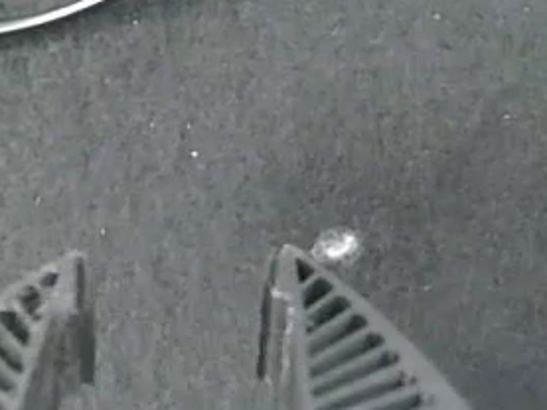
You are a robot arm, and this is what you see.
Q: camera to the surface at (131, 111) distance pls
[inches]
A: ~6.8 inches
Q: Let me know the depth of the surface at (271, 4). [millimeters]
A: ~174 millimeters
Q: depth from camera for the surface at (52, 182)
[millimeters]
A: ~171 millimeters
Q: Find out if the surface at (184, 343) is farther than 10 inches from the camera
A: Nope
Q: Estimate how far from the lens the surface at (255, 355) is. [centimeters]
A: ~16.3 centimeters
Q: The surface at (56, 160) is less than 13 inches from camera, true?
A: Yep
